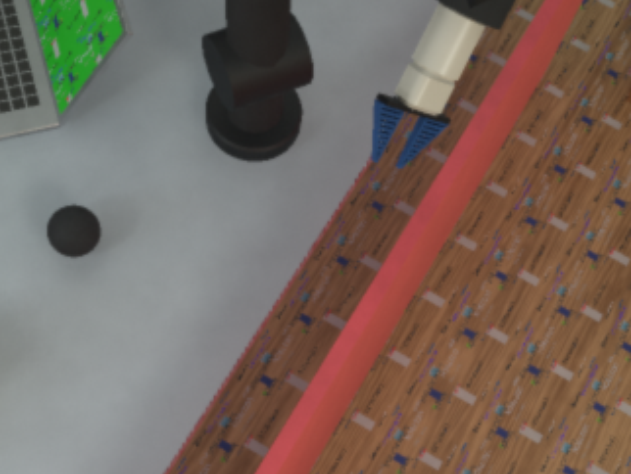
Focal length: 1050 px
**Looking at this photo, is the point at [308, 14] farther from the camera than the point at [112, 367]?
[A] No
[B] Yes**
[B]

**Please tell me the depth of the point at [73, 241] as seen from the camera.
[A] 2.24 m
[B] 1.33 m
[C] 3.77 m
[D] 0.79 m**
[B]

**depth from camera for the point at [71, 6]
[A] 1.00 m
[B] 1.41 m**
[B]

**I need the actual distance from the point at [93, 24] to the point at [308, 14], not the on-screen one.
[A] 0.56 m
[B] 0.21 m
[C] 0.13 m
[D] 0.34 m**
[D]

**What is the direct line distance between the point at [242, 24] and the point at [518, 298]?
[A] 0.54 m
[B] 0.79 m
[C] 1.17 m
[D] 1.72 m**
[C]

